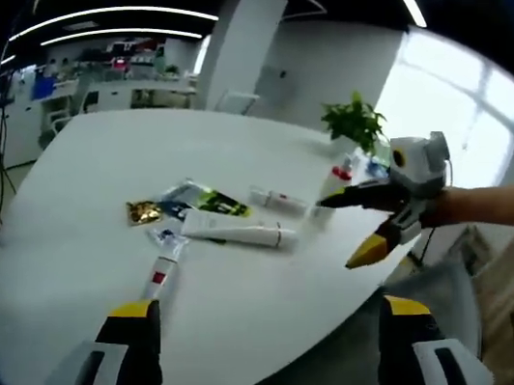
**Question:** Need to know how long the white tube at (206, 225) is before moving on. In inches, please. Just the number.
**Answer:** 7.4

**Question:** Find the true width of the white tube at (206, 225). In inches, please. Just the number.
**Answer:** 1.6

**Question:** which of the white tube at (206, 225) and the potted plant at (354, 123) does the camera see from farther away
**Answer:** potted plant

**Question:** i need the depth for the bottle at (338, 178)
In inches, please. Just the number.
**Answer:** 14.6

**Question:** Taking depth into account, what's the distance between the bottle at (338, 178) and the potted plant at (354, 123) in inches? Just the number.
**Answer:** 29.2

